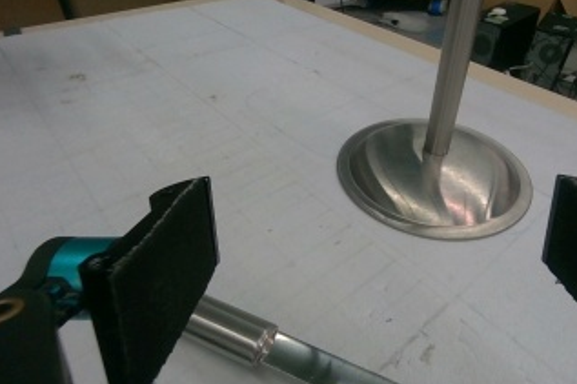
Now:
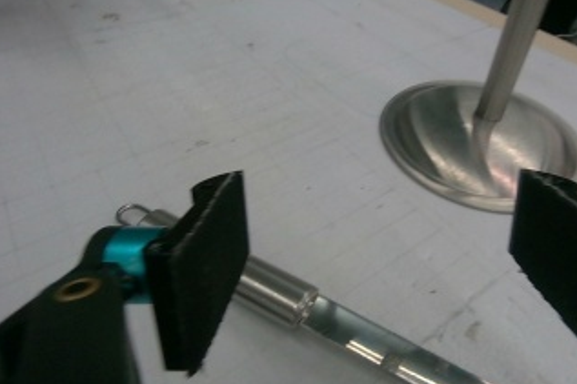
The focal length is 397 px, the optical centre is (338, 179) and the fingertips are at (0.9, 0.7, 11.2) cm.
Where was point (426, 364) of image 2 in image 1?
out of view
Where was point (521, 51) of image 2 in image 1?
[457, 85]
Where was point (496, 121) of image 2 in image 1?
[443, 154]
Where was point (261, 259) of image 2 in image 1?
[222, 302]
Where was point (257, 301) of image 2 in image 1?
[218, 342]
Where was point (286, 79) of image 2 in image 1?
[248, 127]
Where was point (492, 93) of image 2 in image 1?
[436, 128]
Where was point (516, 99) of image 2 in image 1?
[463, 132]
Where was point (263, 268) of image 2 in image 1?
[223, 310]
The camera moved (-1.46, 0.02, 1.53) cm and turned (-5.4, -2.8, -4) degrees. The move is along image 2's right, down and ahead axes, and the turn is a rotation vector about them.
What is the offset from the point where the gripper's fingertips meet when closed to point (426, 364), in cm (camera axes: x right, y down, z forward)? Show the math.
Same point in image 1: out of view, so can't triangulate
Depth ~ 16.8 cm
Right of the camera = (x - centre x) * depth / focal length = (426 - 338) * 16.8 / 397 = 3.7 cm
Down from the camera = (y - centre y) * depth / focal length = (364 - 179) * 16.8 / 397 = 7.8 cm
From the fingertips = (right, down, depth) - fingertips = (3.7, 7.8, 16.8) - (0.9, 0.7, 11.2) = (2.8, 7.1, 5.6) cm
Would closing now pinch that exact spot? no
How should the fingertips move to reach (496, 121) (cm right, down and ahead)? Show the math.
Same point in image 1: (443, 154)
Lens distortion: small
With the camera's turn undone = (443, 154) rotated by (5.4, 2.8, 4) degrees = (468, 124)
Disparity in x = 468 - 496 = -28 px
Pixels from centre = 468 - 338 = 130 px
Depth = (focal length * move right - pixels from centre * move ahead) / disparity = (397 * (-1.46) - 130 * 1.53) / (-28) = (-579.62 - 198.9) / (-28) = -778.52 / (-28) = 27.8 cm
Right of the camera = (x - centre x) * depth / focal length = (496 - 338) * 27.8 / 397 = 11.1 cm
Down from the camera = (y - centre y) * depth / focal length = (121 - 179) * 27.8 / 397 = -4.1 cm
From the fingertips = (right, down, depth) - fingertips = (11.1, -4.1, 27.8) - (0.9, 0.7, 11.2) = (10.2, -4.8, 16.6) cm
Would closing now pinch that exact spot? no
